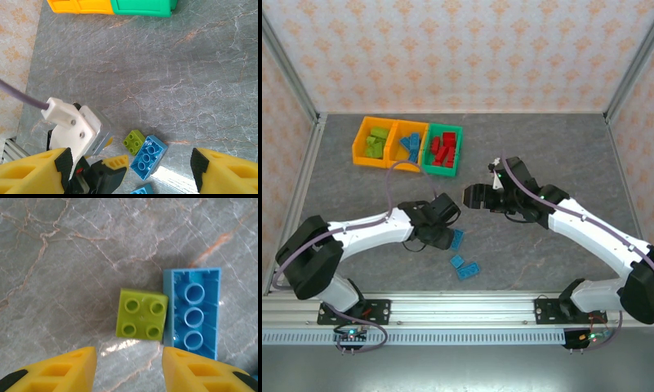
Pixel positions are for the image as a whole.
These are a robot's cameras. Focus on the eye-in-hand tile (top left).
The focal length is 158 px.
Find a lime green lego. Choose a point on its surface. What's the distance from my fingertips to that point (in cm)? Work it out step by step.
Where the fingertips would meet: at (131, 154), depth: about 9.3 cm
Lime green lego: at (134, 142), depth: about 26.8 cm
Ahead = object depth - fingertip depth = 26.8 - 9.3 = 17.5 cm
Right of the fingertips: about 0.7 cm
Down from the fingertips: about 4.4 cm
Distance = sqrt(ahead^2 + right^2 + down^2) = sqrt(17.5^2 + 0.7^2 + 4.4^2) = 18.1 cm
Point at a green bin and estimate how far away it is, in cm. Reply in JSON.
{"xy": [141, 7], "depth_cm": 26.5}
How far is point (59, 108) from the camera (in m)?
0.152
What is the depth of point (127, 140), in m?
0.276
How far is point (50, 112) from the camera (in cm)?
14.9
